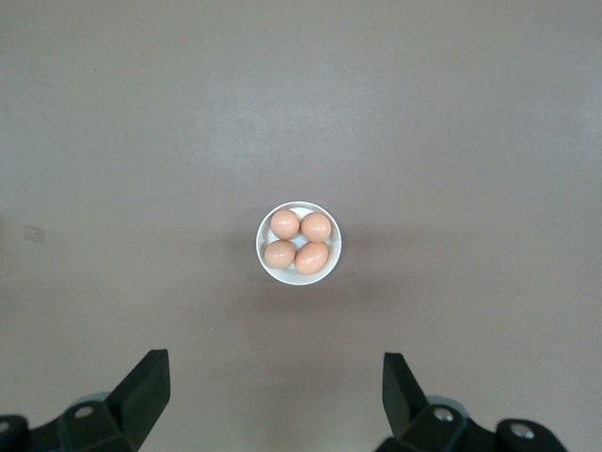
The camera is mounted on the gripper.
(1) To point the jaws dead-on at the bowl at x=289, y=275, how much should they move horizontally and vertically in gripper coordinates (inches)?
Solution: 0.2 in left and 2.1 in down.
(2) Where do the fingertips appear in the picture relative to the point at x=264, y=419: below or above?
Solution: Above.
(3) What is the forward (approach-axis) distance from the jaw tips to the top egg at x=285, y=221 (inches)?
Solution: Approx. 13.6 in.
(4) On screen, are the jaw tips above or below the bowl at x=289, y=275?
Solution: Below.
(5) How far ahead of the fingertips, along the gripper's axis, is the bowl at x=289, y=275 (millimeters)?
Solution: Approx. 363 mm.
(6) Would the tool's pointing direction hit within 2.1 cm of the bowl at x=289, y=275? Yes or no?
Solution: No.
